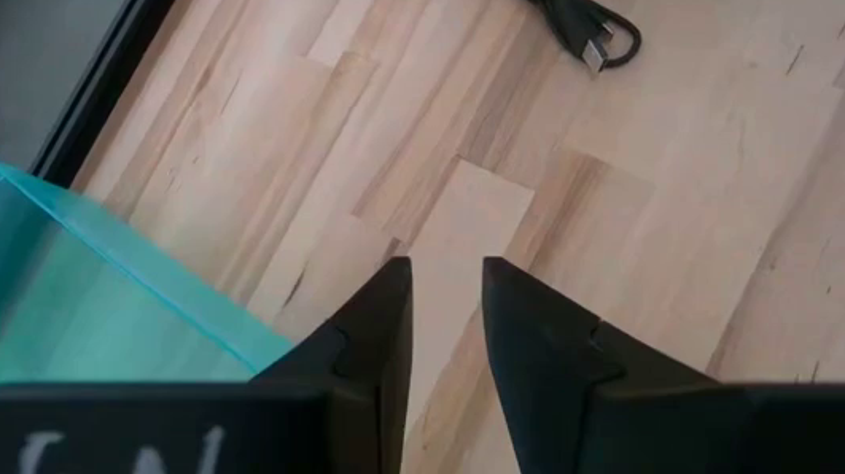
> move needed by the fingertips to reach the teal bin at (34, 299), gripper frame
Answer in mm. Answer in JSON. Positive means right and up and forward.
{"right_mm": -262, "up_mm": -130, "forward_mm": 203}
